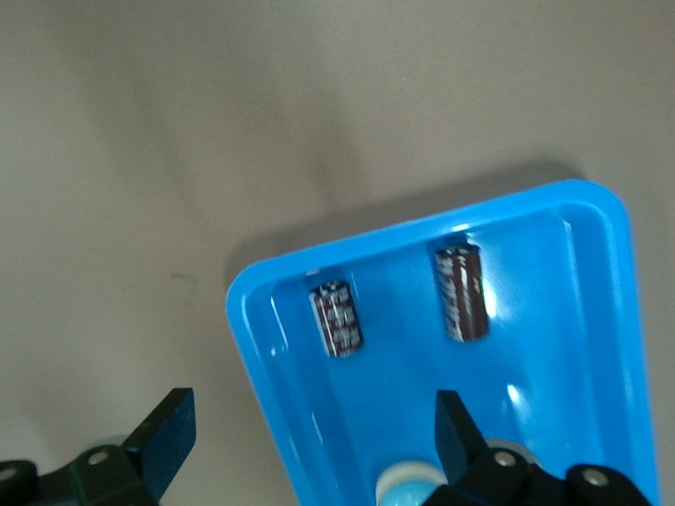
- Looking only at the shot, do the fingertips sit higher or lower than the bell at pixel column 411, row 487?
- higher
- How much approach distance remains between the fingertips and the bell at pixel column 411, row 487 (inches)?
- 5.5 inches
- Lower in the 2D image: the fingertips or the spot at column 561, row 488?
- the spot at column 561, row 488
